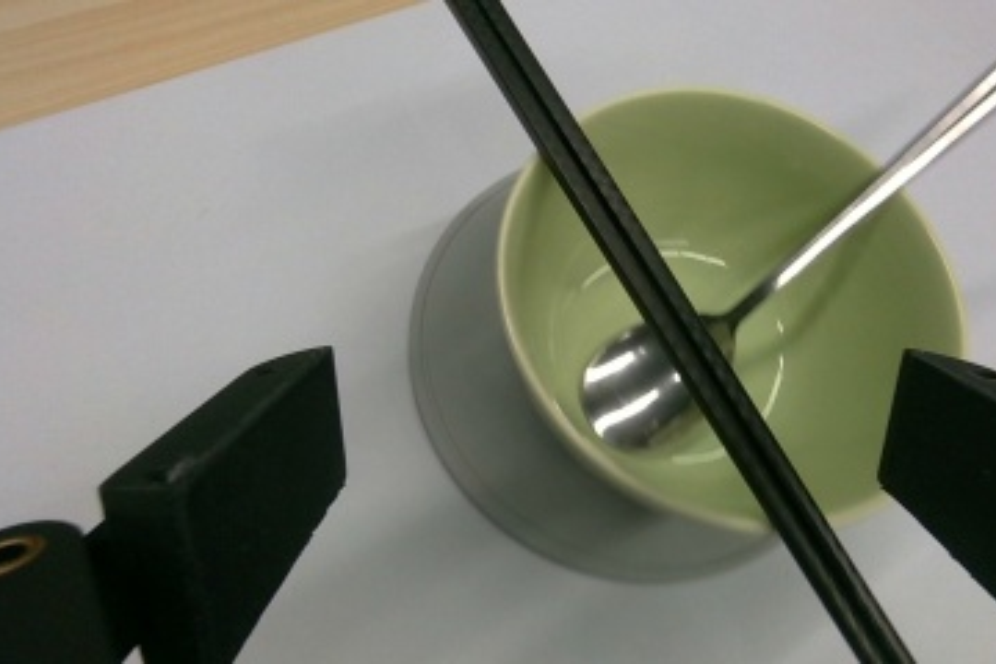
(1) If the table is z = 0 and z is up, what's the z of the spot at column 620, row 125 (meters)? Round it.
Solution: 0.06 metres
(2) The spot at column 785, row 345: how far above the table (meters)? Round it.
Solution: 0.02 metres
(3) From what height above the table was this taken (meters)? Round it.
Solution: 0.19 metres
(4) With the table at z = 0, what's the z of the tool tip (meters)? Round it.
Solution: 0.09 metres
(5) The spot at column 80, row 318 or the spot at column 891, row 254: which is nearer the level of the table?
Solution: The spot at column 80, row 318
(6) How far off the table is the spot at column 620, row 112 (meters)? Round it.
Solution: 0.07 metres
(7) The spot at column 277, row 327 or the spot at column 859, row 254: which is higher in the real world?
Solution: The spot at column 859, row 254
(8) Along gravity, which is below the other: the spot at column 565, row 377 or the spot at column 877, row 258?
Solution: The spot at column 565, row 377
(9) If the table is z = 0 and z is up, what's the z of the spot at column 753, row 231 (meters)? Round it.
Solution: 0.03 metres
